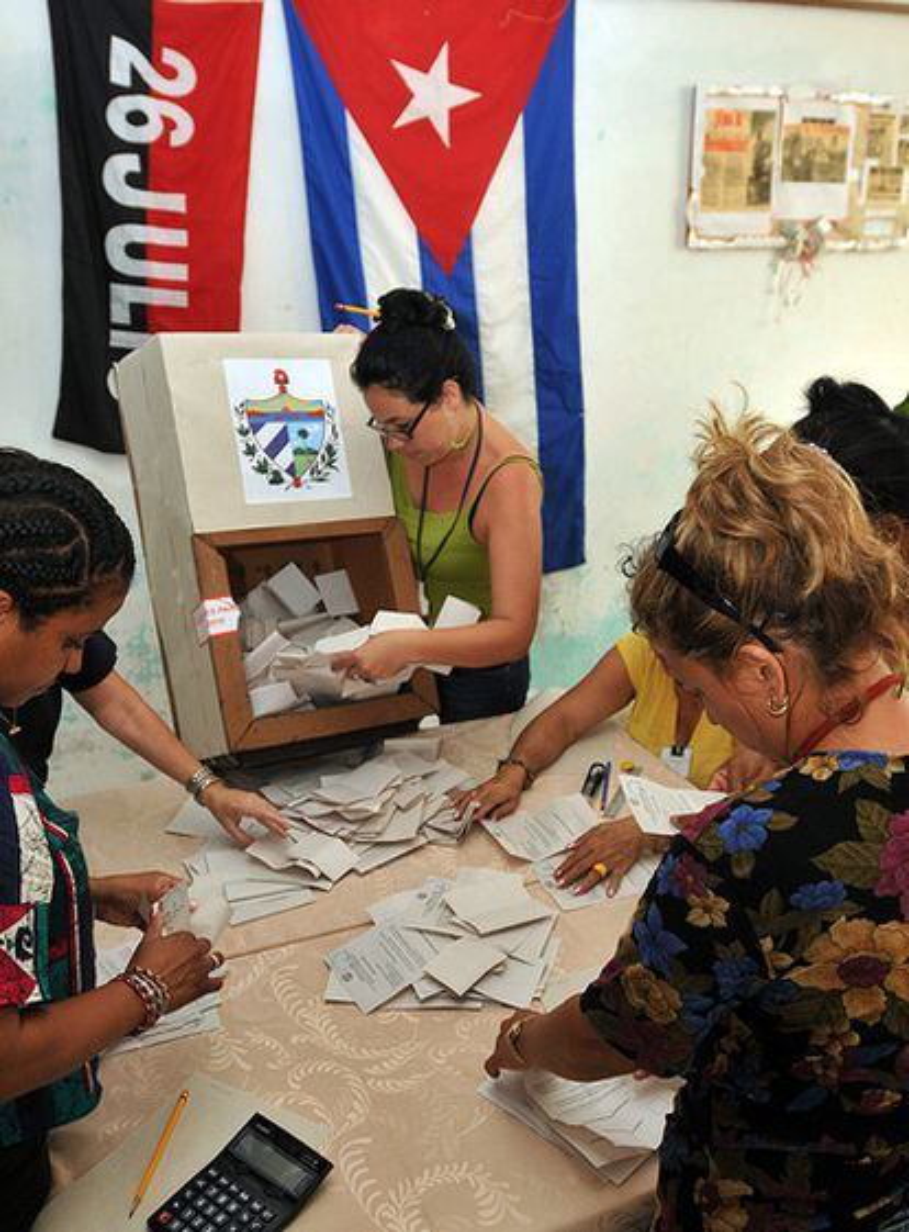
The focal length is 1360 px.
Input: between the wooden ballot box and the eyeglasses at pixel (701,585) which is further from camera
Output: The wooden ballot box.
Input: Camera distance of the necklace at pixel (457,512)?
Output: 209 centimetres.
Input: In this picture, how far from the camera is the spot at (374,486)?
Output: 199 centimetres.
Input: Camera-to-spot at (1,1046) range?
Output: 108 centimetres.
